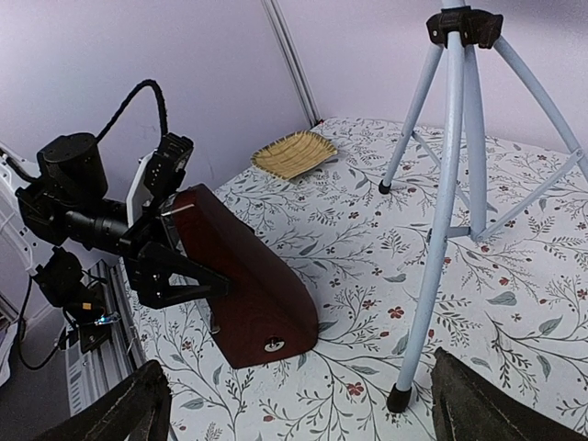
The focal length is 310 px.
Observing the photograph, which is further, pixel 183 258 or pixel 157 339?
pixel 157 339

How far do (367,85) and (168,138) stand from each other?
0.617 metres

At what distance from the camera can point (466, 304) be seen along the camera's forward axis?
0.955 feet

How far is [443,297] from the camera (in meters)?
0.311

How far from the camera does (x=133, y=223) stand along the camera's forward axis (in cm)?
25.3

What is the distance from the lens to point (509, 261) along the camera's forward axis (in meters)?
0.307

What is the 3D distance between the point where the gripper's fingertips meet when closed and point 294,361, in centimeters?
24.4

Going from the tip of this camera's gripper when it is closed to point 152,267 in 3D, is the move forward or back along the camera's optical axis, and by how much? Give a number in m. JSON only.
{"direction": "forward", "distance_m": 0.147}

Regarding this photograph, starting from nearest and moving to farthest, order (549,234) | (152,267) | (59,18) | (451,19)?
(451,19) < (152,267) < (549,234) < (59,18)

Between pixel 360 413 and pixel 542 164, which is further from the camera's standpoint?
pixel 542 164

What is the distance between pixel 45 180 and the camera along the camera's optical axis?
0.256 m

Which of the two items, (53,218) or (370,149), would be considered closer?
(53,218)

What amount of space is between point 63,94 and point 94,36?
148 millimetres

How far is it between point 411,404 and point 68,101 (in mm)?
805

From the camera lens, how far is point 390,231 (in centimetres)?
42.6

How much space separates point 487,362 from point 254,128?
79.0cm

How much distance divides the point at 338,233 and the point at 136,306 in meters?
0.369

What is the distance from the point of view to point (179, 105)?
2.322 ft

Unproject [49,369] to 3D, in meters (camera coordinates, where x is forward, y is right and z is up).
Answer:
(0.410, -0.459, -0.282)

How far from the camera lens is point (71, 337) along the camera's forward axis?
47.0 centimetres

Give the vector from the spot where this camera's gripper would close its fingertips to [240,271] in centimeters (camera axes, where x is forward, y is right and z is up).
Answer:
(17.3, -4.9, 0.6)

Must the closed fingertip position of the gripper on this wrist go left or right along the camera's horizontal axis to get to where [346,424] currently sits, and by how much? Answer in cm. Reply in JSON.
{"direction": "right", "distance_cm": 4.5}

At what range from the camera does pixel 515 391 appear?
0.198m

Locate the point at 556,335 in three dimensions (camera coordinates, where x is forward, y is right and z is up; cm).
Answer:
(21.5, 25.3, -11.4)

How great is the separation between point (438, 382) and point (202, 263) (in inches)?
8.42

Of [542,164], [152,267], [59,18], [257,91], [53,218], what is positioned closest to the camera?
[152,267]

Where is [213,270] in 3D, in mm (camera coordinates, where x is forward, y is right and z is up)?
(262, -70, -45)
